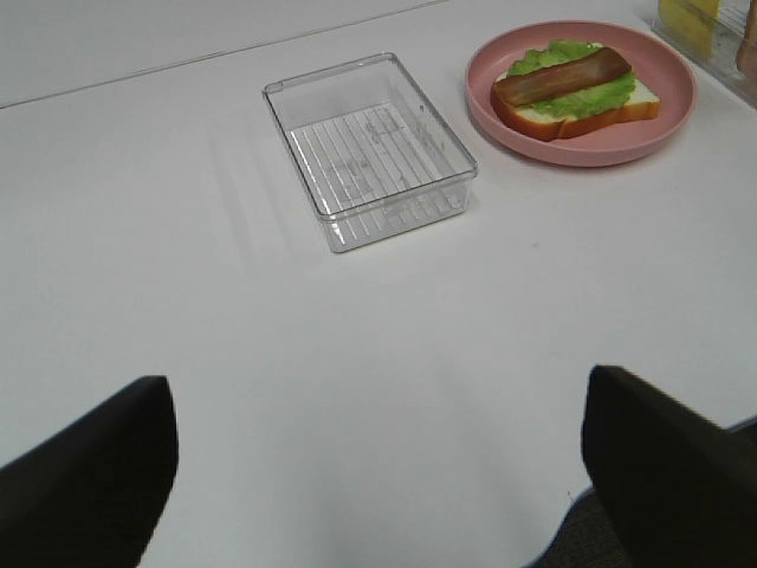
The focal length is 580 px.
**Question:** Length of the bacon strip at (552, 82) (longest side), in centimetres? Tell me briefly.
**Answer:** 12.5 cm end to end.

**Question:** From where this photo was taken, how far away is the pink plate at (658, 65), in centimetres? Tell me briefly.
**Answer:** 57.5 cm from the camera.

**Question:** Please estimate how far the crust at (561, 129) lies from the bacon strip at (552, 82). Report lengths in centimetres. Tell me briefly.
**Answer:** Straight line: 5.2 cm.

